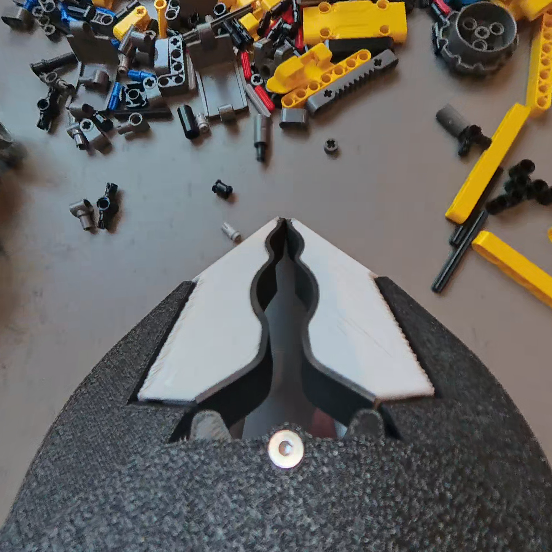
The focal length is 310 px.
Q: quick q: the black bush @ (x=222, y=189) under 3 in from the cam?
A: No
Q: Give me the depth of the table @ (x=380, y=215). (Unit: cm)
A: 15.1 cm
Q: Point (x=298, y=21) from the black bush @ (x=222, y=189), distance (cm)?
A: 10.5 cm
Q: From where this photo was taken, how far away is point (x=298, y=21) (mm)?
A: 158 mm
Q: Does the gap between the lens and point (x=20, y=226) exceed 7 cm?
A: Yes
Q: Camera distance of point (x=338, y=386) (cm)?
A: 6.9 cm
